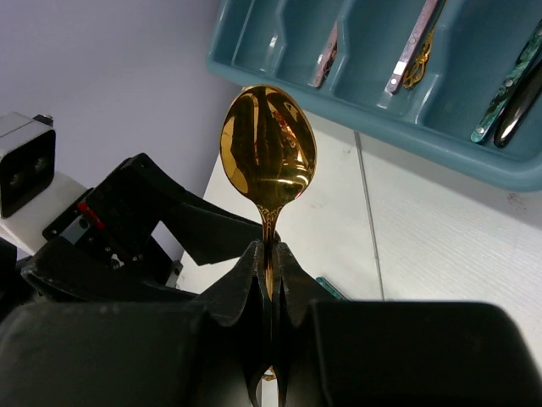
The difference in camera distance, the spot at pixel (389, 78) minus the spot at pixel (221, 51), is -157 millimeters.
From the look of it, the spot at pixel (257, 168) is 131 millimeters from the camera.
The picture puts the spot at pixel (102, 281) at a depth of 167 millimeters.
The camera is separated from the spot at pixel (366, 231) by 404 millimeters.
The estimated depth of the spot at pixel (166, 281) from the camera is 249 millimeters.
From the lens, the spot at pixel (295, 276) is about 99 millimeters away.
